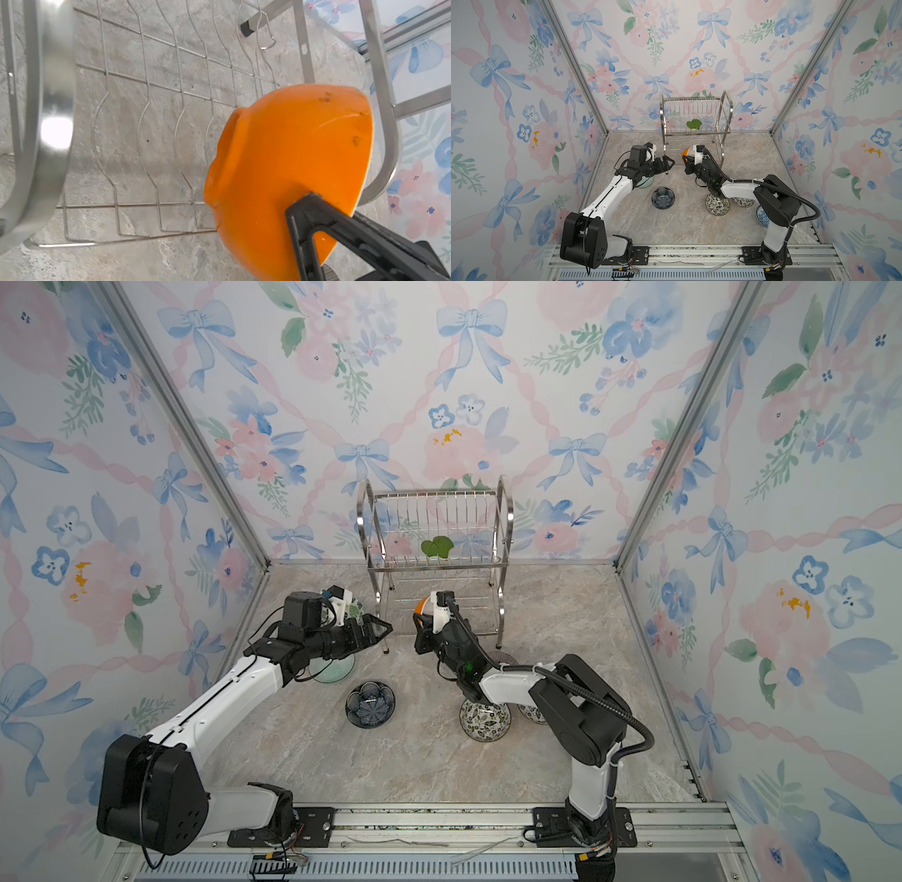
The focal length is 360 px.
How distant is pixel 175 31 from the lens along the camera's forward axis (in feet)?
1.280

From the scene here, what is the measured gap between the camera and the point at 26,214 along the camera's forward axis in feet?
0.398

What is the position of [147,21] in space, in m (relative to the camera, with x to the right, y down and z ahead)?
(-0.076, -0.103, 0.368)

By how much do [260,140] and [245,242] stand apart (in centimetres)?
5.0

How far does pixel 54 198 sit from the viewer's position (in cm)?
12.1

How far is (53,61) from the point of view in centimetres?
11.3

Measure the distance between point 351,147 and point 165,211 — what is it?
0.627ft

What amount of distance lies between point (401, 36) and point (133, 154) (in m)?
0.684

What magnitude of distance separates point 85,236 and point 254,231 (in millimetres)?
143

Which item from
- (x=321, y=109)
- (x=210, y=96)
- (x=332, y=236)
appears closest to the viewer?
(x=332, y=236)

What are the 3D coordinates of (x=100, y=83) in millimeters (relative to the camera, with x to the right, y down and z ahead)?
(-104, -42, 305)

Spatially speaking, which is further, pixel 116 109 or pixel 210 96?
pixel 210 96

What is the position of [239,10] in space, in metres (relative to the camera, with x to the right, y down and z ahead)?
(0.015, -0.146, 0.490)

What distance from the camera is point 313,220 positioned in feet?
0.532

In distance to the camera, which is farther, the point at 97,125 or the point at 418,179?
the point at 418,179

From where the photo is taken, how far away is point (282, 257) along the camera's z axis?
17.4 cm

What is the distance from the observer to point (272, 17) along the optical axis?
1.527ft

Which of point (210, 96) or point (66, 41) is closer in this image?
point (66, 41)

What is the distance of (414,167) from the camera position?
75.8 centimetres

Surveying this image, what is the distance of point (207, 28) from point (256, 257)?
1.010ft

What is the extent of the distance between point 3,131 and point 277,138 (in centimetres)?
18.2

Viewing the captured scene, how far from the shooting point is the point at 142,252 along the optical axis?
28.4cm

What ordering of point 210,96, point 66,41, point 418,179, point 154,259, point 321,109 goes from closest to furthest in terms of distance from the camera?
point 66,41, point 321,109, point 154,259, point 210,96, point 418,179
